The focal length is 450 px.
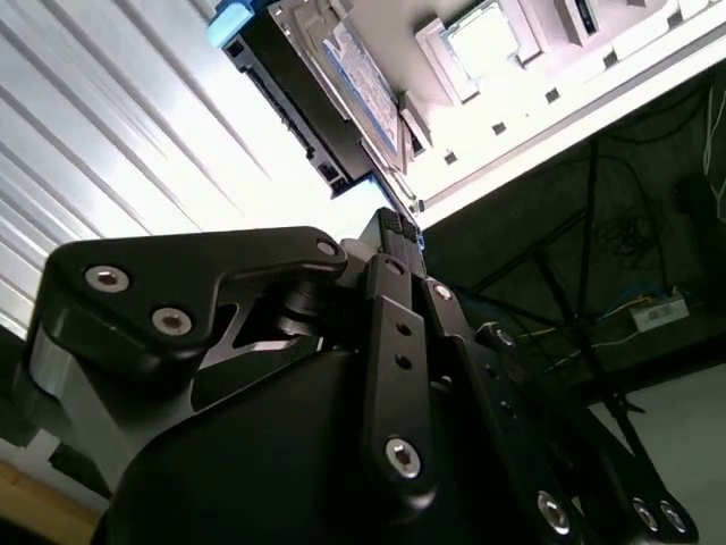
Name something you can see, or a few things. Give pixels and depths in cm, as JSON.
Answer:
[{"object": "disk", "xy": [297, 93], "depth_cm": 16.3}, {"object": "pale grey holder", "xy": [441, 61], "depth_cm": 28.1}]

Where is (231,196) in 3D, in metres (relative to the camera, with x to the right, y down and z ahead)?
(-0.104, -0.059, 0.360)

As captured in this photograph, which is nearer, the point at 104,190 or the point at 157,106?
the point at 157,106

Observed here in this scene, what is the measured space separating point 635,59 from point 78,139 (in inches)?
15.67

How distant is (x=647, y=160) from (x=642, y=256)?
0.301m

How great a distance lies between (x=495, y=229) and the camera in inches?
50.80

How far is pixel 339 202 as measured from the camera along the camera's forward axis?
0.601ft

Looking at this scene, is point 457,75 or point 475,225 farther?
point 475,225

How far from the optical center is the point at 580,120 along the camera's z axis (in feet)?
1.028

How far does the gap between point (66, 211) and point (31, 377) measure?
0.356m

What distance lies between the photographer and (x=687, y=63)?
0.289 meters

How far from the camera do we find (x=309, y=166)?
34.2cm

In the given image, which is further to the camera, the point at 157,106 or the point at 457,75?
the point at 157,106

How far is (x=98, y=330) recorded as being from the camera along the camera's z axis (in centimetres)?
6.7

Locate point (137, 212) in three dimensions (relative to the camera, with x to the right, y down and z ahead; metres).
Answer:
(-0.186, -0.048, 0.371)

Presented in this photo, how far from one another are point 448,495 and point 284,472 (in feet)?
0.086

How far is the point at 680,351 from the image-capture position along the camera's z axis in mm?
1494

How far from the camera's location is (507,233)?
4.237 ft
